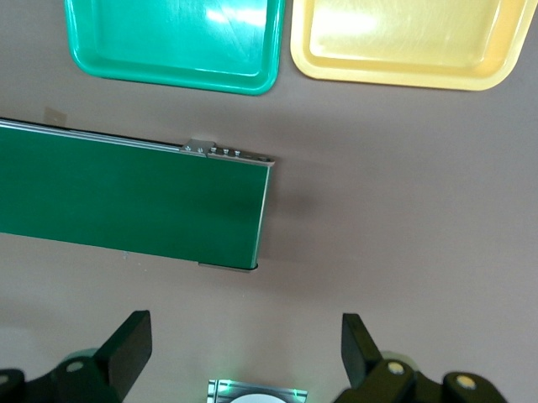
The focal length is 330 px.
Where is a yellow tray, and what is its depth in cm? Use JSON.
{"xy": [438, 44], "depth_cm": 39.4}
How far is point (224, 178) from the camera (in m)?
0.401
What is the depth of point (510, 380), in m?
0.606
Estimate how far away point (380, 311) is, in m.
0.552
